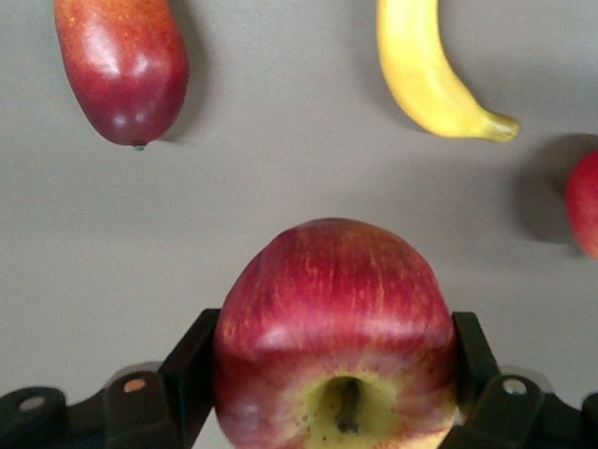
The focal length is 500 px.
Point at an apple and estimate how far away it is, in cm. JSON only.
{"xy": [335, 343], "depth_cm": 12.2}
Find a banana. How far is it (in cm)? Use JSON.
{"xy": [422, 79], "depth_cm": 29.2}
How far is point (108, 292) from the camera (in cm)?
36.8
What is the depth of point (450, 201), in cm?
34.7
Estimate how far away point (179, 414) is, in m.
0.12
